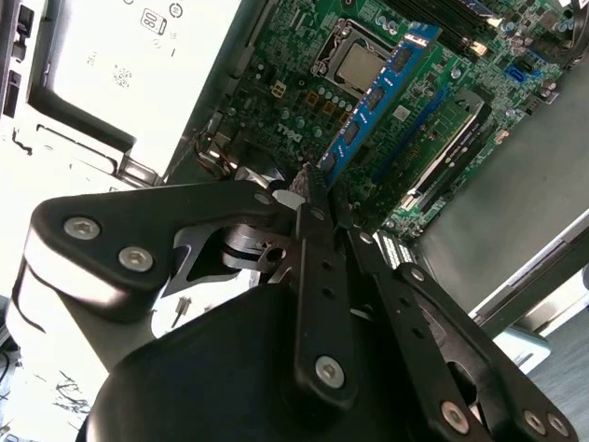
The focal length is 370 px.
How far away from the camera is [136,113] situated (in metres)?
0.205

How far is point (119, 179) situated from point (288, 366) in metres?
0.186

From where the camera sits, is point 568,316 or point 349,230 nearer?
point 349,230

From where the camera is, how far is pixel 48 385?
1.769 meters

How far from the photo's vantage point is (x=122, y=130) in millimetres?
210

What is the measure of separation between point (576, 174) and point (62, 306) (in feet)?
1.056

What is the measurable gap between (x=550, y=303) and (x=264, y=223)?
0.504 metres

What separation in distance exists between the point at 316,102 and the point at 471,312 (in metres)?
0.217

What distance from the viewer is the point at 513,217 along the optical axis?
304 mm

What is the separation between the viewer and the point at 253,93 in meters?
0.335

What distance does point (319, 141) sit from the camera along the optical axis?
0.357 metres

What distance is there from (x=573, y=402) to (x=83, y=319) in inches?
121.63

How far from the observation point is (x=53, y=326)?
0.076 meters

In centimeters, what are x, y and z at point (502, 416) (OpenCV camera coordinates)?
(4.8, 4.5, 8.5)

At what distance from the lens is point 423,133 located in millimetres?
322

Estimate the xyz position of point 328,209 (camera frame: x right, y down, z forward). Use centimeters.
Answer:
(1.3, -0.4, 13.9)

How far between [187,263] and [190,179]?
0.189m

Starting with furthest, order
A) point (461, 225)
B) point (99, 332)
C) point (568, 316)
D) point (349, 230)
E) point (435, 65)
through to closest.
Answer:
point (568, 316)
point (461, 225)
point (435, 65)
point (349, 230)
point (99, 332)

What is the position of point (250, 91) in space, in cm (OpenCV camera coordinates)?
(-4.0, -11.8, 33.5)

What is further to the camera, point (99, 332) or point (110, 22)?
point (110, 22)

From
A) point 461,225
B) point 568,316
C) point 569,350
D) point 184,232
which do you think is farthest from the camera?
point 569,350

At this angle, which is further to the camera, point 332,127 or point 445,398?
point 332,127

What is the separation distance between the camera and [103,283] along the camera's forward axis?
0.069 metres
